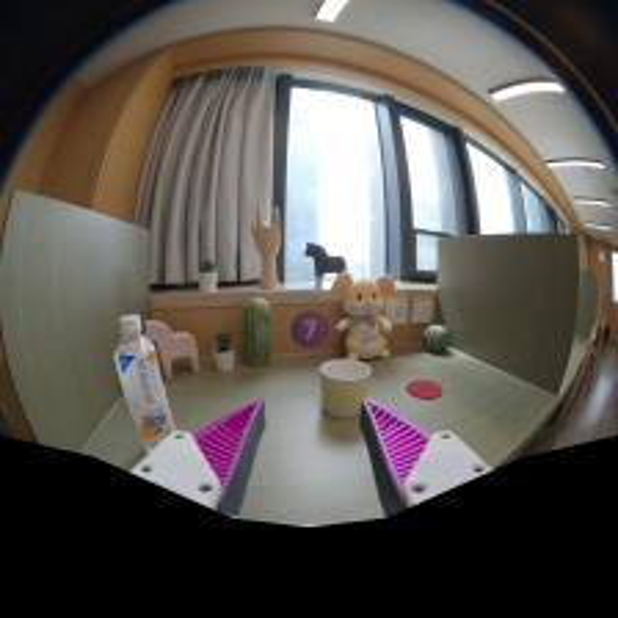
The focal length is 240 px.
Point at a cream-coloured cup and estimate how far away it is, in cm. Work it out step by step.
Position in the image: (343, 387)
Endpoints: (321, 387), (365, 387)
Span in pixels = 365 - 321 = 44 px
Real span ~ 7.8 cm
Depth = focal length * real span / span in pixels = 240 * 7.8 / 44 = 42.5 cm
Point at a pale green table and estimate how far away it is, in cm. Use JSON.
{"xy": [277, 470], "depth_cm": 28.0}
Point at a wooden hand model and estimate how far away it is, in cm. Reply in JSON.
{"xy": [268, 249], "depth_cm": 77.5}
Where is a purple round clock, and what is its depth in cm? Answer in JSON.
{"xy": [310, 329], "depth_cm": 74.5}
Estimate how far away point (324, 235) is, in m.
1.349
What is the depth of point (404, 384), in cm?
53.0
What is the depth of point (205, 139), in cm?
81.2
